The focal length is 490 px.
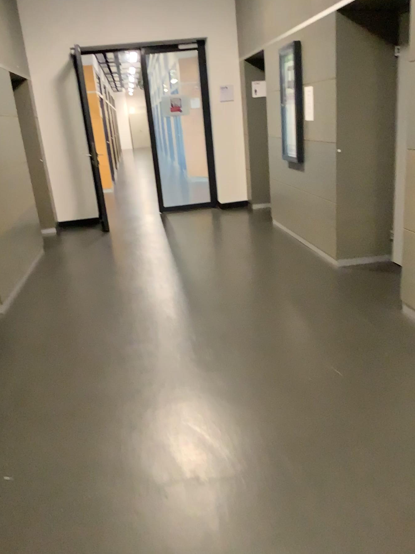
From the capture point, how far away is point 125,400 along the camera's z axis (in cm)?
269

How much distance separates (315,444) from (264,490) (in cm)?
36

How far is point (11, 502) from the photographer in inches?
79.2

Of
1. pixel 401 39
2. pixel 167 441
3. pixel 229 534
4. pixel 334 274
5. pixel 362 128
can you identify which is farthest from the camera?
pixel 334 274

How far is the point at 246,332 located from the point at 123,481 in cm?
153

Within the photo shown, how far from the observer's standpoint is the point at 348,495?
6.17ft

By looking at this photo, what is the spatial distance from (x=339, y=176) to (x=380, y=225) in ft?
2.00

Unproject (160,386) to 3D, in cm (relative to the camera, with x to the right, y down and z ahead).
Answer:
(-27, 62, 280)

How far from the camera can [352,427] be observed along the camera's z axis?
2266mm

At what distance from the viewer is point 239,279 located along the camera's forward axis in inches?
175

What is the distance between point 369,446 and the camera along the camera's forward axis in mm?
2133

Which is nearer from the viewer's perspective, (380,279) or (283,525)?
(283,525)

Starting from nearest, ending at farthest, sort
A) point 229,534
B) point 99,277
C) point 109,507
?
point 229,534 → point 109,507 → point 99,277

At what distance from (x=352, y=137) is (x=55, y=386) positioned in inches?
119

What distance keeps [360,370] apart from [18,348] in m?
2.30

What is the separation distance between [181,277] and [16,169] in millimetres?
1952

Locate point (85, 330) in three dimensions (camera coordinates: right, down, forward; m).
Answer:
(-0.91, 0.40, 3.69)

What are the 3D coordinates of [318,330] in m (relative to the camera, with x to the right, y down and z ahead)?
(0.74, 0.36, 3.31)

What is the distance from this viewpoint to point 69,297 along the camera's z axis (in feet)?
14.5

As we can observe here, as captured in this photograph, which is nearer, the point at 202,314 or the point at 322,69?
the point at 202,314

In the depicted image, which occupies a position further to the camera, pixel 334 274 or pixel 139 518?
pixel 334 274

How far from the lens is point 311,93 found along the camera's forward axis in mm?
4556

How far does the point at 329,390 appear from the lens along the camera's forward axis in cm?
259
